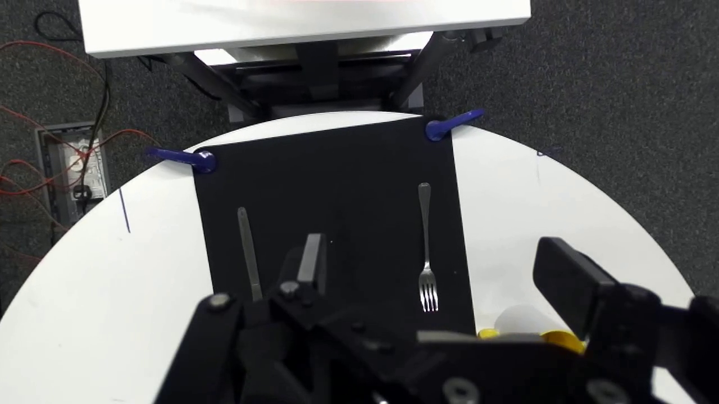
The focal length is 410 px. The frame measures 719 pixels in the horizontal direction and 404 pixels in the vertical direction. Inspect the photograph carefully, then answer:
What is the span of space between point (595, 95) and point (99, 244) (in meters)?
1.340

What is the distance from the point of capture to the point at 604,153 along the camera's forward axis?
127.3cm

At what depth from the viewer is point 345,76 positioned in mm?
1115

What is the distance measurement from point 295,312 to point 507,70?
130.3 centimetres

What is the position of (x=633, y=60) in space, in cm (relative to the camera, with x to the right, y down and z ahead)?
(83.3, -43.9, 125.4)

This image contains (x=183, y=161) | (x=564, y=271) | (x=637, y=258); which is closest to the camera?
(x=564, y=271)

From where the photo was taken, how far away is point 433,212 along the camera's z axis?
0.569 m

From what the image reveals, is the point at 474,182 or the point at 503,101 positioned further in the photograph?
the point at 503,101

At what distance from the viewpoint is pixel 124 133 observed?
1270 millimetres

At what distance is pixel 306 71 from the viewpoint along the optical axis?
911mm

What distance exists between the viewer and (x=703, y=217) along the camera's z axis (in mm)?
1302

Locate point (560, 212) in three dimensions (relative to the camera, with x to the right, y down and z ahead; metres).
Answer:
(0.281, 0.011, 0.575)

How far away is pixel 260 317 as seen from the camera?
11.3 cm

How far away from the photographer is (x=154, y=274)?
56.9 cm

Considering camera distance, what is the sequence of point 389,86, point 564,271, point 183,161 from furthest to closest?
point 389,86 → point 183,161 → point 564,271

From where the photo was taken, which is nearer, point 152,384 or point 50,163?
point 152,384

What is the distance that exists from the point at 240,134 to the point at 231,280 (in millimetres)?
202

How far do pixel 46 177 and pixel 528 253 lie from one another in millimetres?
1401

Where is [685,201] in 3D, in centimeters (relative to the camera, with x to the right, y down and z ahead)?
(102.3, -0.8, 129.6)

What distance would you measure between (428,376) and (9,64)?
1.648 m

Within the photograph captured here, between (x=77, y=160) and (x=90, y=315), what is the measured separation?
0.912 metres

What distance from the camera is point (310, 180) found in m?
0.563

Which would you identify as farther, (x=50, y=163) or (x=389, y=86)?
(x=50, y=163)
